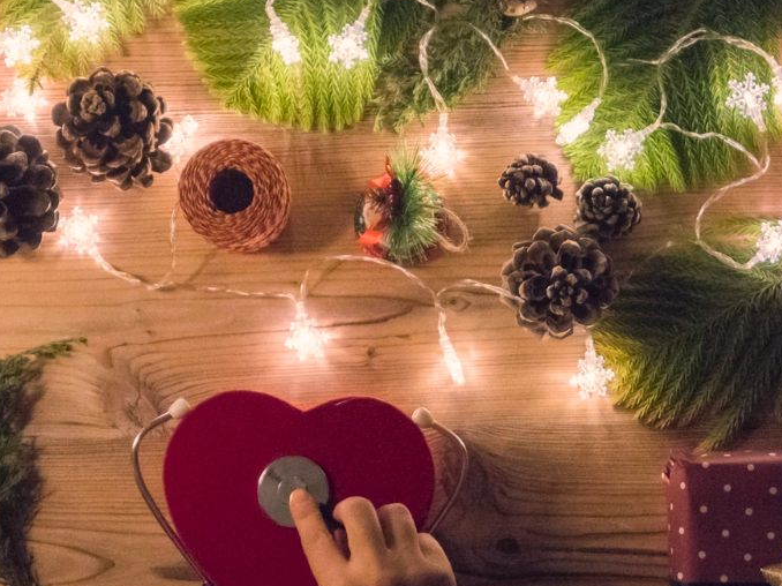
The Euclidean distance from the surface at (127, 315) to the spool of twine near (234, 195) measures 118 mm.
Relative to the camera, the spool of twine sits at a depth of 630 mm.
distance from the cedar sprig near (4, 471) to the red heart-shaped box near (238, 512) is roughly 179 mm
The estimated depth of the red heart-shaped box near (238, 512) from the camera is 595 mm.
The range from the camera to the cedar sprig near (4, 471) is 651 mm.
The surface at (587, 85) has a depth from the camera of 647 mm.
From the lens, the surface at (345, 440) is about 601 mm away.
